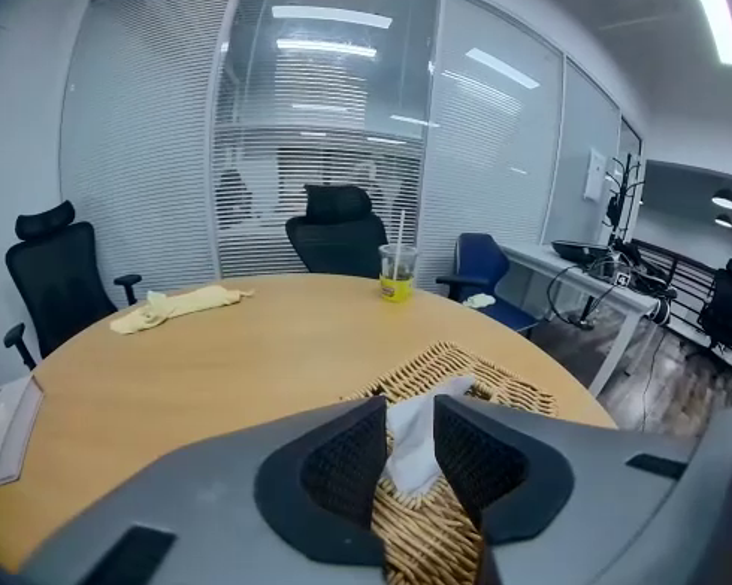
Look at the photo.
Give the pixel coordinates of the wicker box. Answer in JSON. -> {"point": [508, 388]}
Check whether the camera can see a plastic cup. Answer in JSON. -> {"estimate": true}
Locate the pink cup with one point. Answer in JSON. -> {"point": null}
